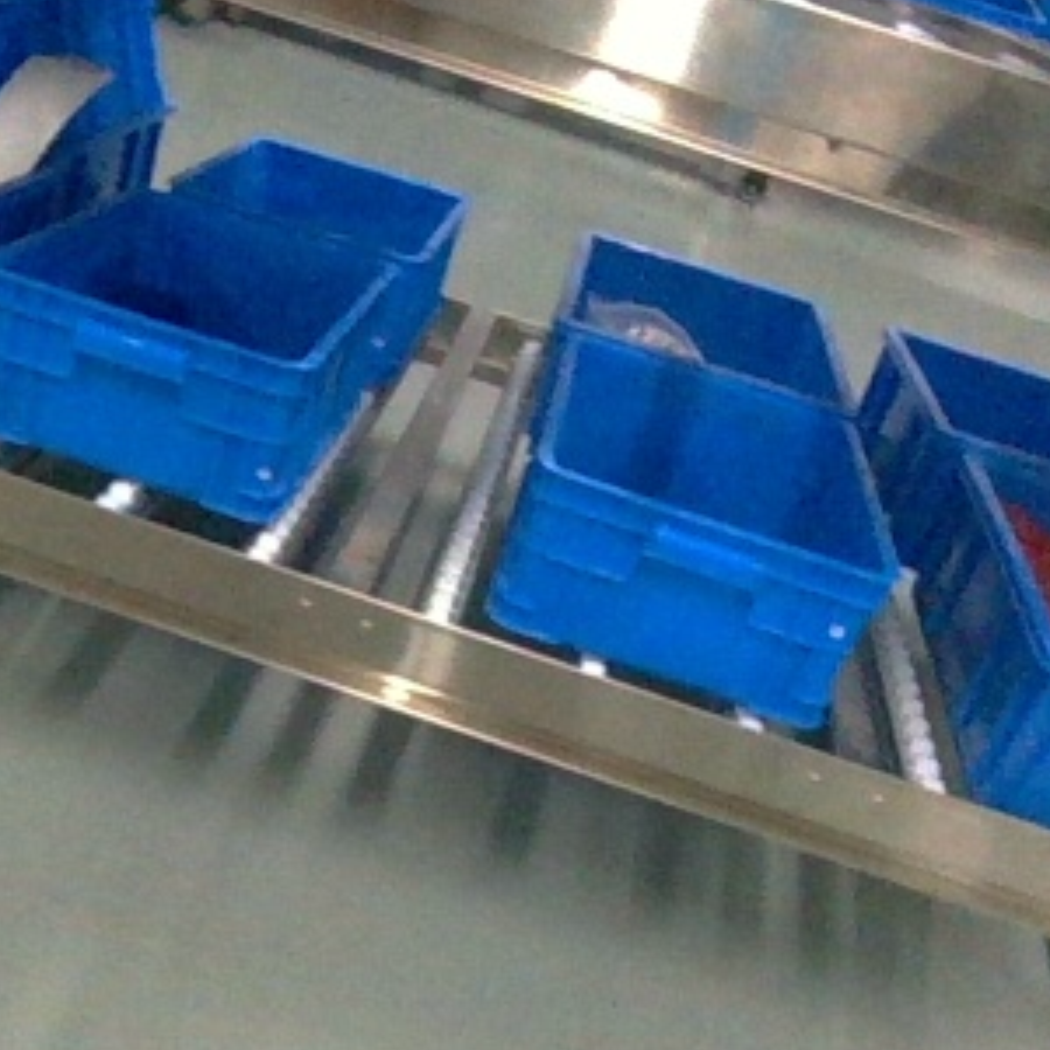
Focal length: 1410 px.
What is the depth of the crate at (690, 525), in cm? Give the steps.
Physical size ≈ 31.8 cm
Edge pixels: (530, 472), (888, 592)
Size in the image = √((888 − 530)² + (592 − 472)²) = 378 px
Depth = focal length × physical size ÷ size in the image = 1410 × 31.8 ÷ 378 = 118.6 cm
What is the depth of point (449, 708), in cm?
125.3
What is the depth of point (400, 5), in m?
0.907
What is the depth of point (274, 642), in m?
1.264
